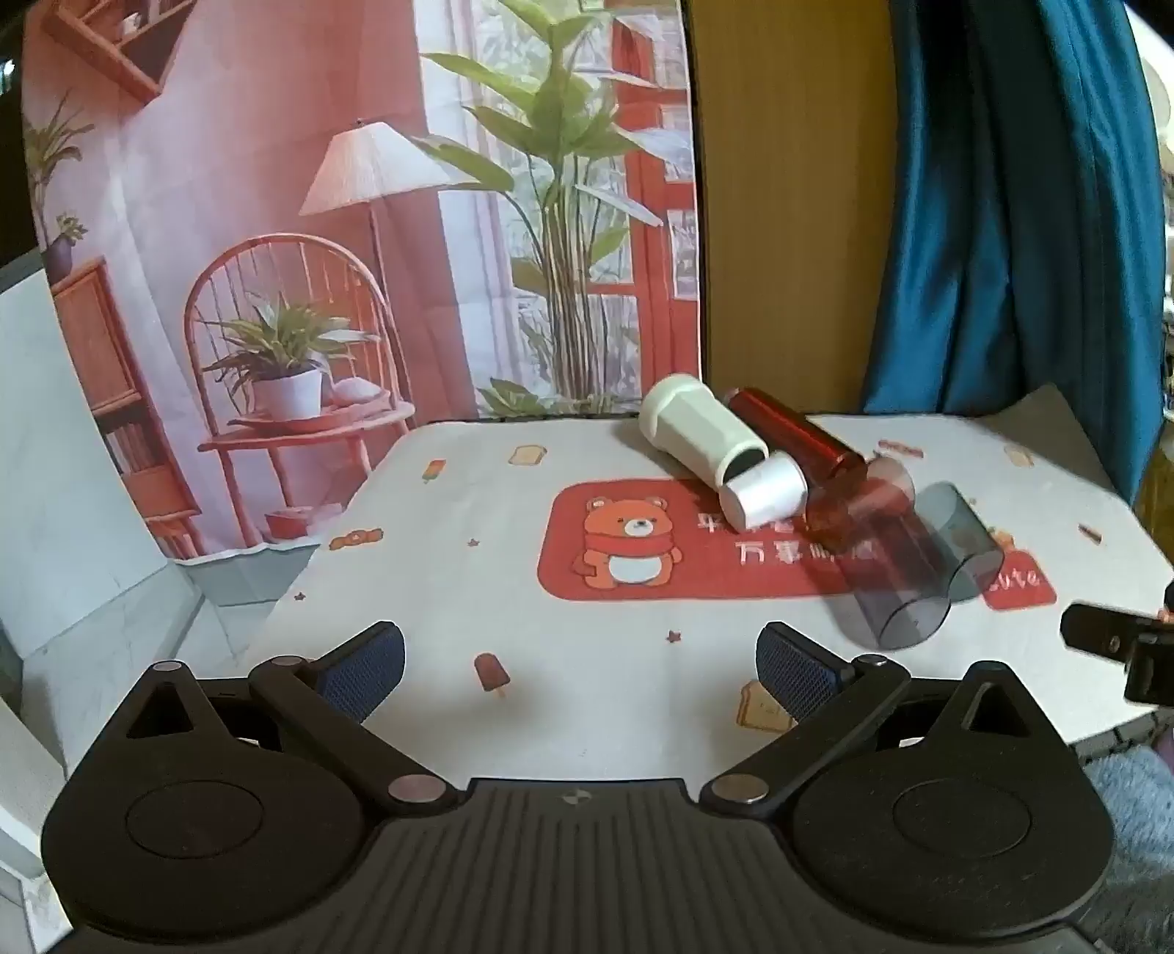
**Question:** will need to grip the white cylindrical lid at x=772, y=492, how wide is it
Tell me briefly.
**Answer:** About 2.1 inches, judging by the image.

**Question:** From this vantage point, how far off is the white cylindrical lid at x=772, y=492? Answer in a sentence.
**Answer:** Its depth is about 18.8 inches.

